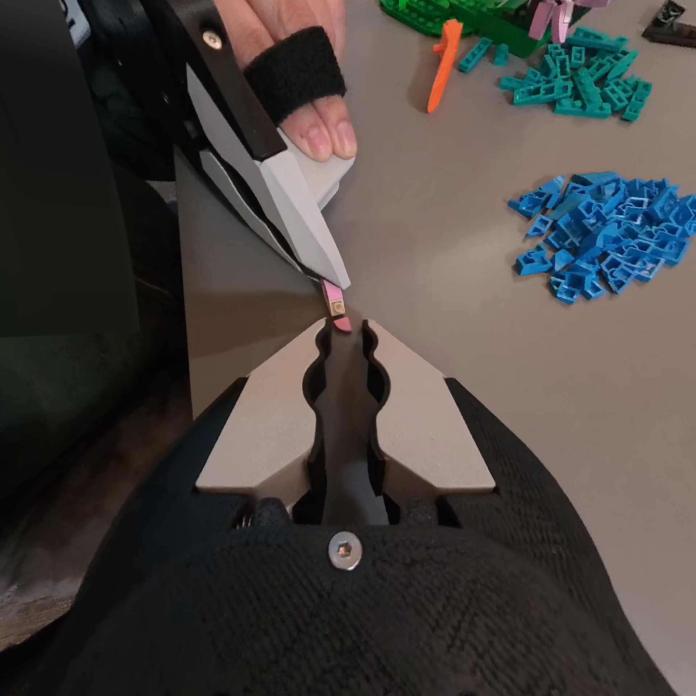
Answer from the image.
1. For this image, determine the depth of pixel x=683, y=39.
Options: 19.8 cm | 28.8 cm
19.8 cm
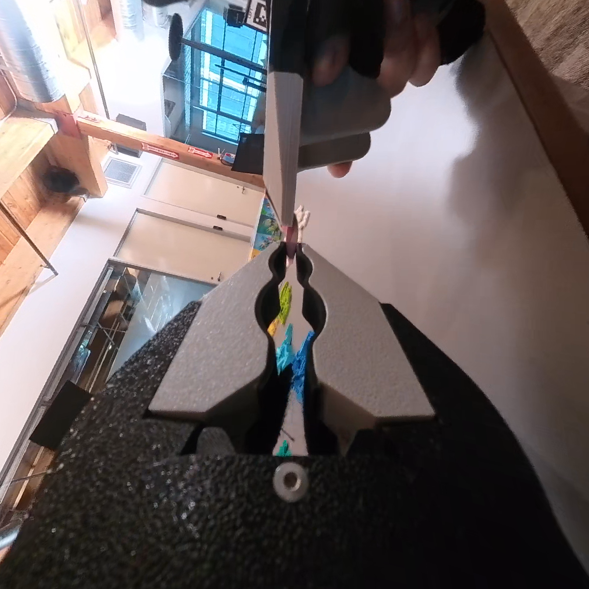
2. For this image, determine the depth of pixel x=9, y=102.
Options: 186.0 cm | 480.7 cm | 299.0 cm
299.0 cm
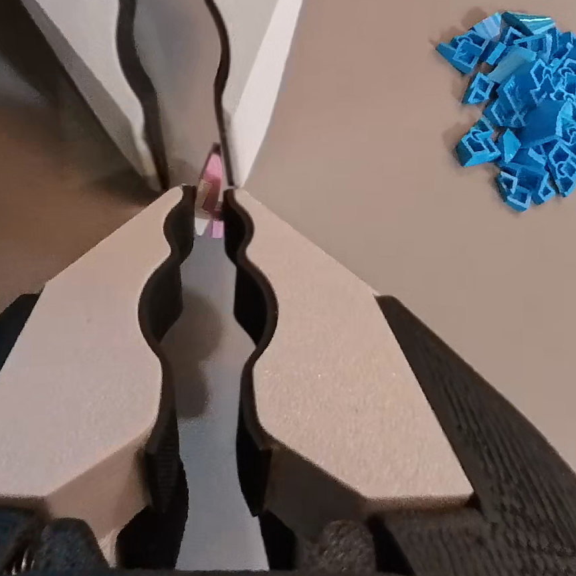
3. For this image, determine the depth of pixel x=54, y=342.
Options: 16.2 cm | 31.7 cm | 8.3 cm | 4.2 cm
8.3 cm
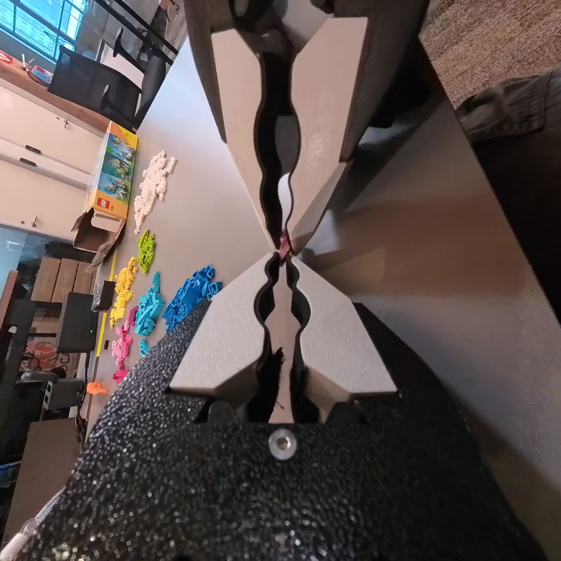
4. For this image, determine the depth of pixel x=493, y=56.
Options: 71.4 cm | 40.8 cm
71.4 cm
